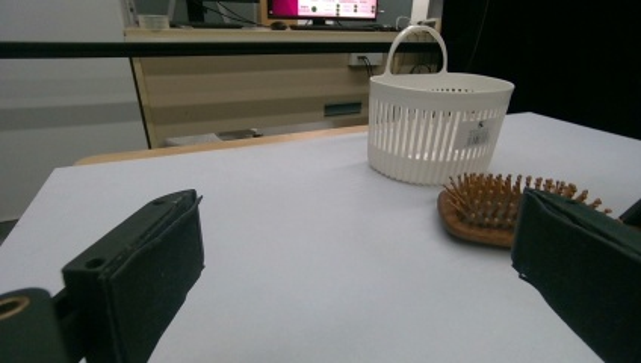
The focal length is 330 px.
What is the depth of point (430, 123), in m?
0.317
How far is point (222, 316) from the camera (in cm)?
18.9
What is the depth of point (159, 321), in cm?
6.9
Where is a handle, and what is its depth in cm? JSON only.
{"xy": [413, 29], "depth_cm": 37.3}
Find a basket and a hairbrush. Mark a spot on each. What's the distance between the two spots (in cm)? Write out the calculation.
Basket: at (437, 111), depth: about 30.9 cm
Hairbrush: at (490, 224), depth: about 25.4 cm
Gap across the image: about 10.2 cm
Depth gap = 30.9 - 25.4 = 5.5 cm
Total distance = sqrt(gap across the image^2 + depth gap^2) = sqrt(10.2^2 + 5.5^2) = 11.6 cm
